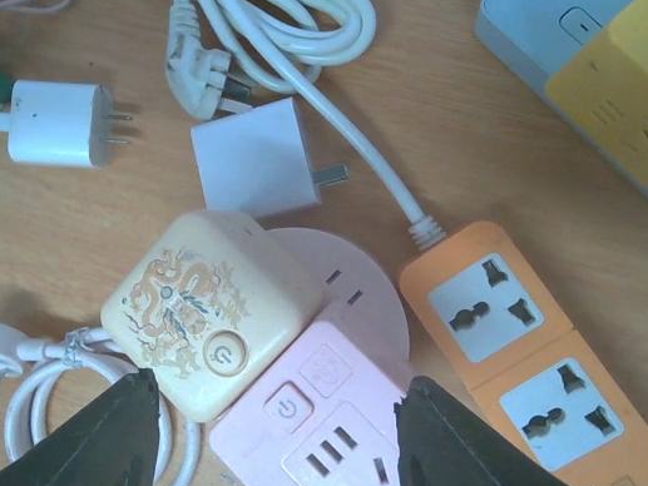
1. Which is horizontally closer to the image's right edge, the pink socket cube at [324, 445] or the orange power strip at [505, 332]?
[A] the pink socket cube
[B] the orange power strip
[B]
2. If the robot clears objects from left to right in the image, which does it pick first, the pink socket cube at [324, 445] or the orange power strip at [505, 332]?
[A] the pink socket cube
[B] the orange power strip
[A]
